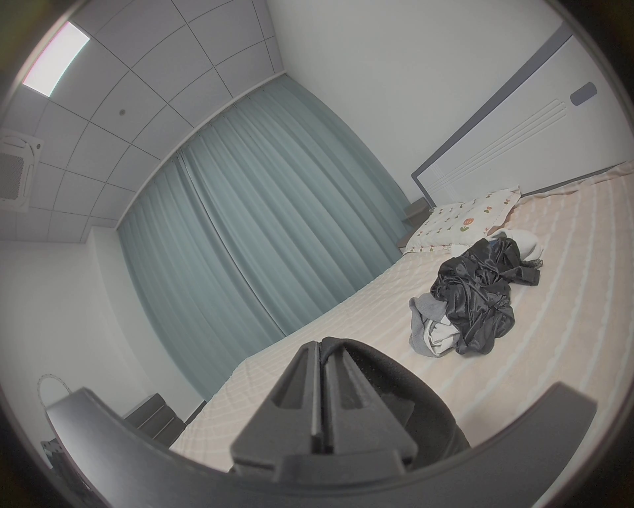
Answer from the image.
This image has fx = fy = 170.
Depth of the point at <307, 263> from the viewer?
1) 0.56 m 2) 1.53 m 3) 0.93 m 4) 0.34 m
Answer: 2)
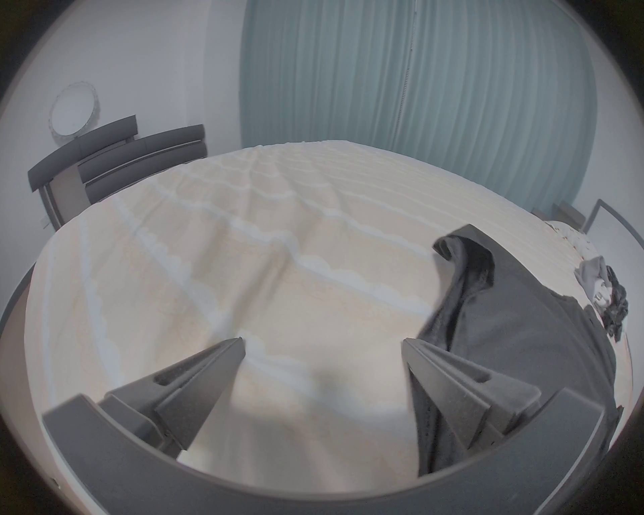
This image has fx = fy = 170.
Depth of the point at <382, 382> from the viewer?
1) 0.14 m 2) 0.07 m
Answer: 2)
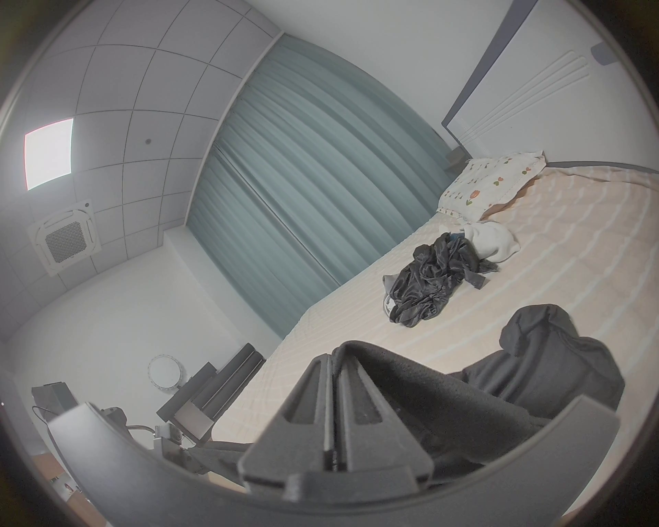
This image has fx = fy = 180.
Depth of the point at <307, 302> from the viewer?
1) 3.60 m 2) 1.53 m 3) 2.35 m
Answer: 3)
